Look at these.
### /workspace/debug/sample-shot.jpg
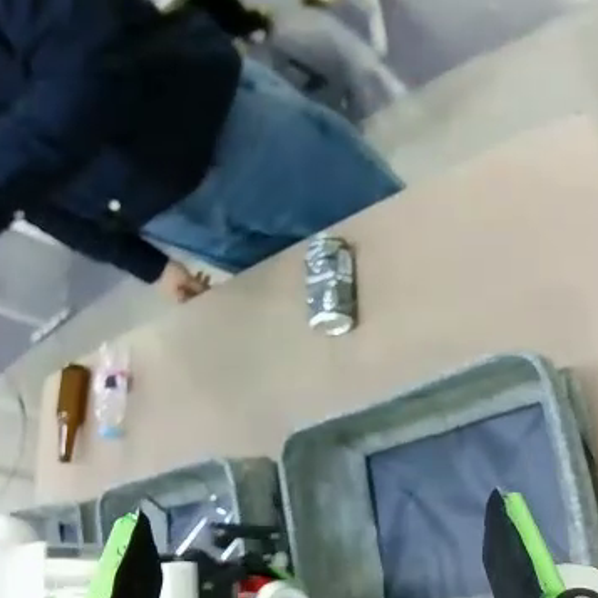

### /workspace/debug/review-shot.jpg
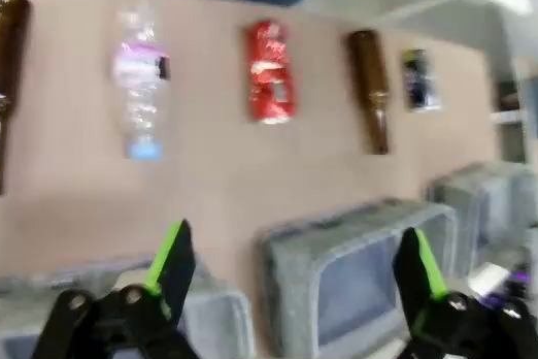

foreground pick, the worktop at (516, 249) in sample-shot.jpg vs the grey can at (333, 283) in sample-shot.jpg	The worktop.
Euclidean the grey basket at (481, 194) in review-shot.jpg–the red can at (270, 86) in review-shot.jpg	408 millimetres.
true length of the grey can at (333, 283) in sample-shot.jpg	121 millimetres.
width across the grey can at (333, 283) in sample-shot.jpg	61 millimetres.
